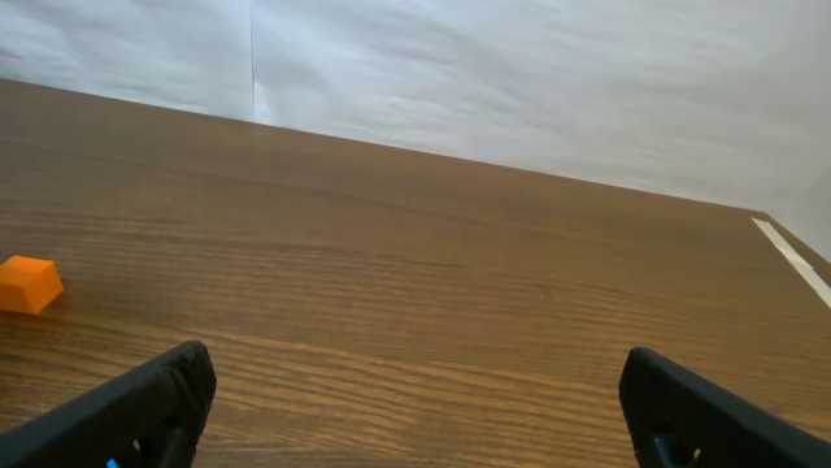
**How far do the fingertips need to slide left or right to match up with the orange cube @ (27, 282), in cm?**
26.1 left

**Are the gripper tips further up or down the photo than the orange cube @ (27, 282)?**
down

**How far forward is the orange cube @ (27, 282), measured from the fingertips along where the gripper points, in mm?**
128

